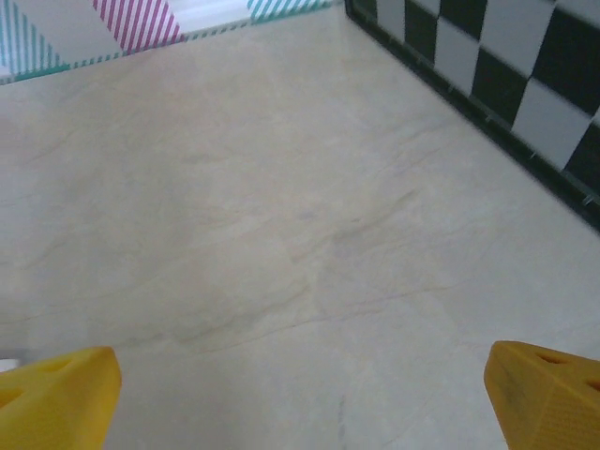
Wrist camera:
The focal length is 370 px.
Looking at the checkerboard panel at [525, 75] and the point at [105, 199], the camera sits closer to the checkerboard panel at [525, 75].
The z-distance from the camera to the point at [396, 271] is 22.6cm.
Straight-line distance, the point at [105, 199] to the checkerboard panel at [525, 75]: 32.3cm.
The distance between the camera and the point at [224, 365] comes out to 22.2cm.
